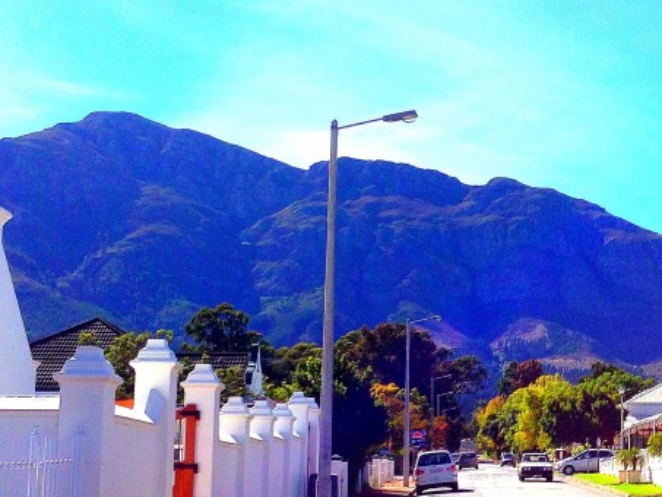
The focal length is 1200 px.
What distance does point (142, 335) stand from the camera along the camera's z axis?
53.0m

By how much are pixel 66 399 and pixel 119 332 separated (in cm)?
4748

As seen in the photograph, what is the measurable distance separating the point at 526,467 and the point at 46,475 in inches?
2138

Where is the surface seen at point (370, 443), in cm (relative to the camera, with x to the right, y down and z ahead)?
(151, 741, 4556)

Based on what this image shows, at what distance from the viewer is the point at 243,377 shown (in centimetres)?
5235

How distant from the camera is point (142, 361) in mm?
16510

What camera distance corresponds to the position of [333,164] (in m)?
25.4

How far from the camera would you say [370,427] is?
147 ft

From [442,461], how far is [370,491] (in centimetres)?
372

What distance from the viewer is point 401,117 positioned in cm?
2466

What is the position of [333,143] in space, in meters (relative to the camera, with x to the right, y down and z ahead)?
(0.09, -2.18, 25.49)

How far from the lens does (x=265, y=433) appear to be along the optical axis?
24.9m

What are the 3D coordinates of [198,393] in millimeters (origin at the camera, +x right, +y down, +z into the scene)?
(-2091, 2329, 19549)

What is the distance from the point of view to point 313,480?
3444 cm

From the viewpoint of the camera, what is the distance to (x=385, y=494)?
5101 centimetres

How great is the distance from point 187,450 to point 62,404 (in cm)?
634
